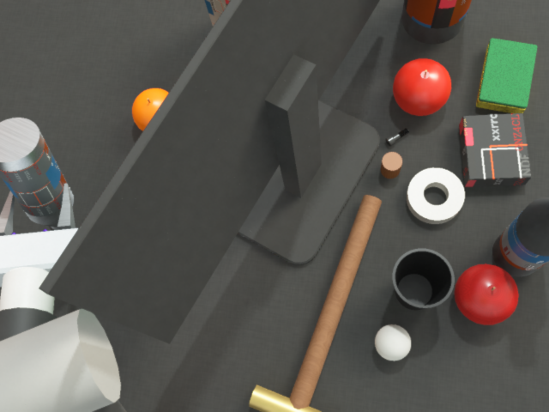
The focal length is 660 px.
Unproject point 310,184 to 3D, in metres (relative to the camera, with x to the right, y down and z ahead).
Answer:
(0.049, -0.029, 0.886)

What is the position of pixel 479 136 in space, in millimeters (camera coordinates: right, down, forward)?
(265, -90, 864)

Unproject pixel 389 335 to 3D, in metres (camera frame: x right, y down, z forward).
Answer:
(0.136, 0.153, 0.789)

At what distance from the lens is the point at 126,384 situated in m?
0.838

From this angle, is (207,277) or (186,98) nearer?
(186,98)

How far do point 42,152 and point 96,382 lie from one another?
0.872 ft

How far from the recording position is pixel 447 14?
0.872m

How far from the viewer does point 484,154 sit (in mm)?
856

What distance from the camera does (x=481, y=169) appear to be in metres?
0.850

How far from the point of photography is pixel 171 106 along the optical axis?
45.9cm

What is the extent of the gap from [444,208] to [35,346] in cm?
53.4

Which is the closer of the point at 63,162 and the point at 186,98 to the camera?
the point at 186,98

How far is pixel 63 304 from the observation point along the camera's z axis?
877mm

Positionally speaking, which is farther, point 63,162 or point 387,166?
point 63,162

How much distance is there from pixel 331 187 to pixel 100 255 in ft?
1.514

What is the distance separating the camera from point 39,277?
0.655 meters

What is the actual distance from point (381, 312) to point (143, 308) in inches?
13.59

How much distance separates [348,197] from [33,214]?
39.9 centimetres

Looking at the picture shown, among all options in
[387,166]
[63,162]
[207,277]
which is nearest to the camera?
[207,277]

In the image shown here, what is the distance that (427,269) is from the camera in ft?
2.680

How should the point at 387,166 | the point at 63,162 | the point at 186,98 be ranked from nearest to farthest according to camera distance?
the point at 186,98 → the point at 387,166 → the point at 63,162

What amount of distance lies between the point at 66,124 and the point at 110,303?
50.0cm

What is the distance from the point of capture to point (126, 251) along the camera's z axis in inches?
20.06
